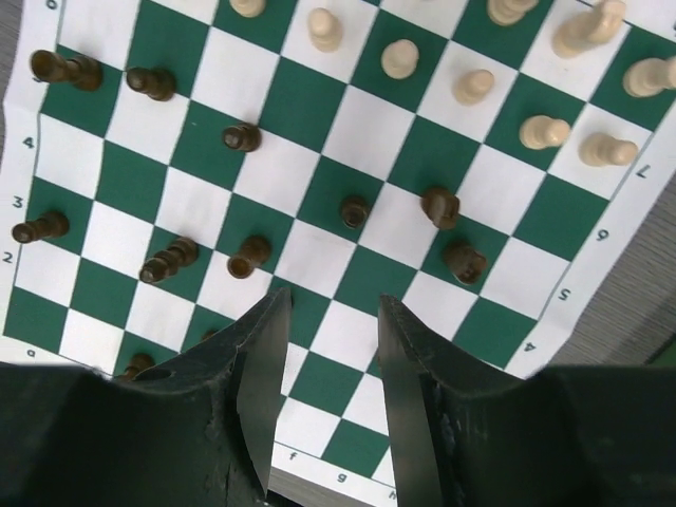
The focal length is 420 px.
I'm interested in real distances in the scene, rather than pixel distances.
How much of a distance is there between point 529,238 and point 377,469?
17.8 cm

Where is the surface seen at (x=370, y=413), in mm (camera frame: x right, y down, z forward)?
(19, 102, 261)

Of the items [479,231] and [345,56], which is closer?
[345,56]

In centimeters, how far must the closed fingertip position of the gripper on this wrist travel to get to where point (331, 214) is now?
8.5

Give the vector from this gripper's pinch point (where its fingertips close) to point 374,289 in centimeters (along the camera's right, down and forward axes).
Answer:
(2.3, 0.3, 8.7)

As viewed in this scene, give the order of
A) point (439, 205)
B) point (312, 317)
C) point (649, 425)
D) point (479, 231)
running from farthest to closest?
point (312, 317), point (479, 231), point (439, 205), point (649, 425)

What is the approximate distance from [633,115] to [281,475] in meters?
0.30

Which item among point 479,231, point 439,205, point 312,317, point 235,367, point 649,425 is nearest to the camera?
point 649,425

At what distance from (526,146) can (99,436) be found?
215mm

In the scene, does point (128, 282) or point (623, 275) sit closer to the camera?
point (623, 275)

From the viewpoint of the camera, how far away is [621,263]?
222 mm

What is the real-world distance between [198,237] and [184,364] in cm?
16.4

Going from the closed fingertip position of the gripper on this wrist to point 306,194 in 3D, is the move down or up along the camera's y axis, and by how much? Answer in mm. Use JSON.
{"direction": "up", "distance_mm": 49}

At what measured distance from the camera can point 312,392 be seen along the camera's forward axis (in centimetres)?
26.0

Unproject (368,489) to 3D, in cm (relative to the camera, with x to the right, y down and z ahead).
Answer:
(1.9, 16.1, 28.0)

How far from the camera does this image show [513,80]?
7.84 inches

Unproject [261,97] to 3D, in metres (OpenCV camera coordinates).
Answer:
(-0.040, -0.079, 0.210)

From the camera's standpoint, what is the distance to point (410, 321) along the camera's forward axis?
0.369 ft

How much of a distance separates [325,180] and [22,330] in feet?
0.72

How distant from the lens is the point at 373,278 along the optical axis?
0.768 ft

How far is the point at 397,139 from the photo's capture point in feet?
0.69

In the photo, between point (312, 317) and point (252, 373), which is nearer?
point (252, 373)

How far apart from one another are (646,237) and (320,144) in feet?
0.59

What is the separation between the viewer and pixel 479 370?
3.09 inches

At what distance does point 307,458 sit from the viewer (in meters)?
0.28

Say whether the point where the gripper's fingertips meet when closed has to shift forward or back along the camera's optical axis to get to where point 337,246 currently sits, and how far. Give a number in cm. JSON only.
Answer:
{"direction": "forward", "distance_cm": 8.1}

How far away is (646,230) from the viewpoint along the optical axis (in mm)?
216
